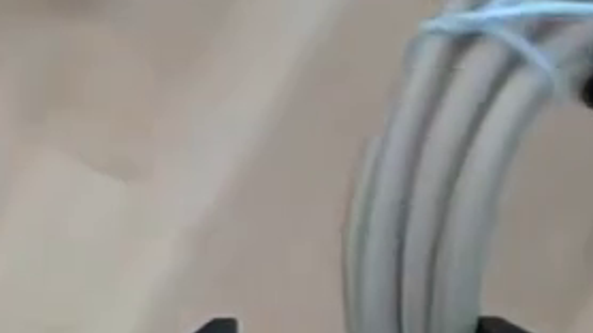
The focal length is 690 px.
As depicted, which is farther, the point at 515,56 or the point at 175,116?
the point at 175,116

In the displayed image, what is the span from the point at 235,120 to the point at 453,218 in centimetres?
28.3

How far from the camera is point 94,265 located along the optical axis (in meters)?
0.363

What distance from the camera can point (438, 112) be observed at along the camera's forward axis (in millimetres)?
111

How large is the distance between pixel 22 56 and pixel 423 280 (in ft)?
1.099

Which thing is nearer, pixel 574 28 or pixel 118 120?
pixel 574 28

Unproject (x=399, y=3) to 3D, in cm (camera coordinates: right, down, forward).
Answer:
(5.9, -9.3, 40.6)

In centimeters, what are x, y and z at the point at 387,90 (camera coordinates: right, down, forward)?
(5.1, -4.2, 39.4)

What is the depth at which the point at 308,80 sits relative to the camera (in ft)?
1.287

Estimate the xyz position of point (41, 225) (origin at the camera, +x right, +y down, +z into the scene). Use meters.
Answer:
(-0.137, 0.032, 0.366)

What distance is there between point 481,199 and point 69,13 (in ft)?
1.101

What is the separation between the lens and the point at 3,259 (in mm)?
361

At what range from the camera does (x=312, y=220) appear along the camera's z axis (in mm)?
375

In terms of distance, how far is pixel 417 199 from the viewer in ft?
0.358

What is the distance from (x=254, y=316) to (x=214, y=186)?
0.074m

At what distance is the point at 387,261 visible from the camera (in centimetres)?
11.0

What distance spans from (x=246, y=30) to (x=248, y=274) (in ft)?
0.449

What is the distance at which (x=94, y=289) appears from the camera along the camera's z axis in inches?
14.20

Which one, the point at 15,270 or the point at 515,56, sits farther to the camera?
the point at 15,270

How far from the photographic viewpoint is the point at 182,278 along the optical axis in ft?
1.196

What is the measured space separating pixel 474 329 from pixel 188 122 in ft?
0.975
